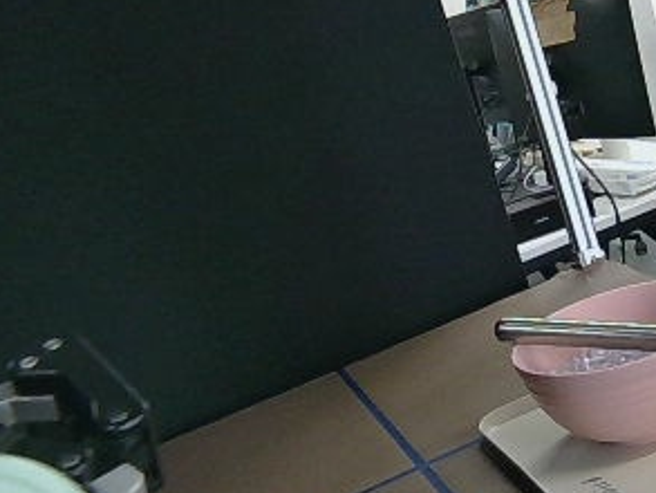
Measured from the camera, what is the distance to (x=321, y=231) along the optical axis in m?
1.366

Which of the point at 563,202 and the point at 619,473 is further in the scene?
the point at 563,202

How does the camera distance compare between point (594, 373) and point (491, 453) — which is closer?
point (594, 373)

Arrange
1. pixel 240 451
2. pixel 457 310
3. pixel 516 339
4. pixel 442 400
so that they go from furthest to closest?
pixel 457 310
pixel 240 451
pixel 442 400
pixel 516 339

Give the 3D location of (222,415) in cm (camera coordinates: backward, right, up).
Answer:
(-136.2, -13.2, -21.7)

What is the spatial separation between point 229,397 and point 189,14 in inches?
18.93

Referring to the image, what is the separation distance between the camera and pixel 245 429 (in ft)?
4.225

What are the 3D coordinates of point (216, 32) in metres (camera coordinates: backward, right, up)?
(-1.307, -0.134, 0.262)

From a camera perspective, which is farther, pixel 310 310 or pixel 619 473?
pixel 310 310

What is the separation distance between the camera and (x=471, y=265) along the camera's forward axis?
1.426 metres

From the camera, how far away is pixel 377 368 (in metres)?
1.336

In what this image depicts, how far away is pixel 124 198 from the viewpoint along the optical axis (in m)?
1.307

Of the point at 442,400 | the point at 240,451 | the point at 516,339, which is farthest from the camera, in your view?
the point at 240,451

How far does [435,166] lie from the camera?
4.590 feet

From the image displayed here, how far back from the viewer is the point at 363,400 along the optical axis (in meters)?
1.244

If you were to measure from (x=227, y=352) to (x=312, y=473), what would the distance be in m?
0.312

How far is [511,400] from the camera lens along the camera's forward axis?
107.6 cm

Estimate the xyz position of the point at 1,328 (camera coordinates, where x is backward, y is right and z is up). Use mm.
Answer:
(-1294, -381, -97)

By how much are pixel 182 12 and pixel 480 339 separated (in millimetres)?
541

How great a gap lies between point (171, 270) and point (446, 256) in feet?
1.193

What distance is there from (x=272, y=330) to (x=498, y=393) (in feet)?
1.203

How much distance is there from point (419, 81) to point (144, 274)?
43.2cm

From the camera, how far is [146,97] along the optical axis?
129.9 cm
